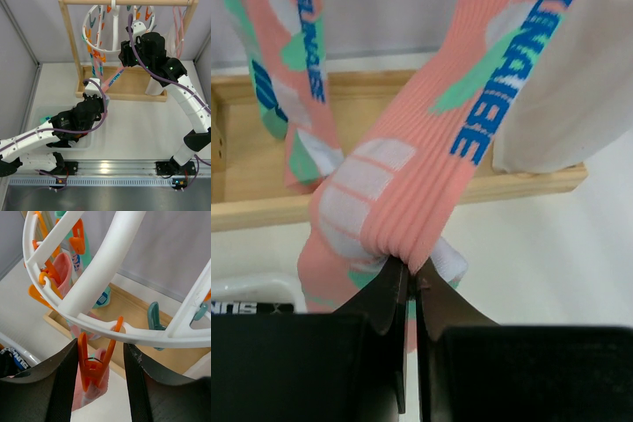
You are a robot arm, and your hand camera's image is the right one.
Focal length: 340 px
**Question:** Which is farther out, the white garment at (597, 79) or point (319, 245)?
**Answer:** The white garment at (597, 79), I'd say.

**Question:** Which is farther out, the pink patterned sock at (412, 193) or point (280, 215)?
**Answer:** Point (280, 215), I'd say.

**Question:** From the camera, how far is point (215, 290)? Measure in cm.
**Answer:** About 32.1 cm from the camera.

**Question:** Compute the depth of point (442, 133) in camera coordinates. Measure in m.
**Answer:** I'd say 0.134 m.

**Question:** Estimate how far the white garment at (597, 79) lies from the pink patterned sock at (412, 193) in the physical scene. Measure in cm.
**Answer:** 39.5 cm or so.

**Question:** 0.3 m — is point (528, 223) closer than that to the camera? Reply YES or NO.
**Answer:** NO.

